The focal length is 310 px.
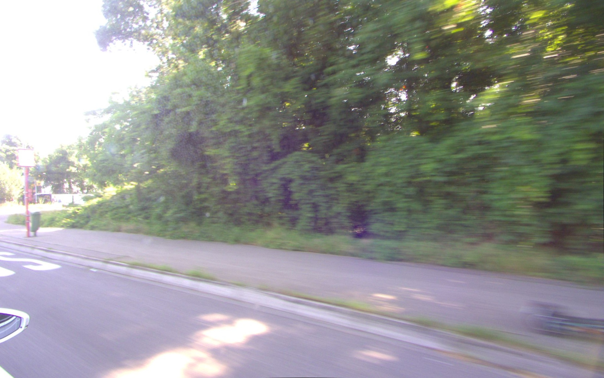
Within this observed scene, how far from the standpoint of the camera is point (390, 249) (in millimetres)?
6985

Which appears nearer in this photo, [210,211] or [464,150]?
[464,150]

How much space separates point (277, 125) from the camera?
932cm

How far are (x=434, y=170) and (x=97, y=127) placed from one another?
102 ft

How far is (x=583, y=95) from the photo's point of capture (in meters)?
5.29

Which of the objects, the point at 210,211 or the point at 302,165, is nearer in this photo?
the point at 302,165

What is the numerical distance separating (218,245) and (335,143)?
4877 mm

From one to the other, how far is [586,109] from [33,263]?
11.7 m

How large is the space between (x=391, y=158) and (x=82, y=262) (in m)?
7.93

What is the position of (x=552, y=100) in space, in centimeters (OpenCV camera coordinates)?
(447, -162, 550)

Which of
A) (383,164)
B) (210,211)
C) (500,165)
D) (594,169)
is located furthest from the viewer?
(210,211)

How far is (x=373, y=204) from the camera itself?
835 cm

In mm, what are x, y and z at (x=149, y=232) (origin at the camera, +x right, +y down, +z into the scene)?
(-5817, 1399, 11760)

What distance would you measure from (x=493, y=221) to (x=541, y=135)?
6.09 ft

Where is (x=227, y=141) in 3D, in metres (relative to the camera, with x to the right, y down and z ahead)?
(-2.29, -1.55, 9.44)

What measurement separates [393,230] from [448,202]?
1.41 m

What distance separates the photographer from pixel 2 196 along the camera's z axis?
112 ft

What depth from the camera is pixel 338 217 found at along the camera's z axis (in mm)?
8973

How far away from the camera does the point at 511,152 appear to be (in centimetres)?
613

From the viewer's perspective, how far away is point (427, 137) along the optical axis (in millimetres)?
8828

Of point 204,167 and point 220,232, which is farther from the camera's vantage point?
point 204,167

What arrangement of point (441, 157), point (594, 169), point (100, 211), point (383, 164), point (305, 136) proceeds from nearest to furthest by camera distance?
point (594, 169) < point (441, 157) < point (383, 164) < point (305, 136) < point (100, 211)

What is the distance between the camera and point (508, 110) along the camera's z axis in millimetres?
6136
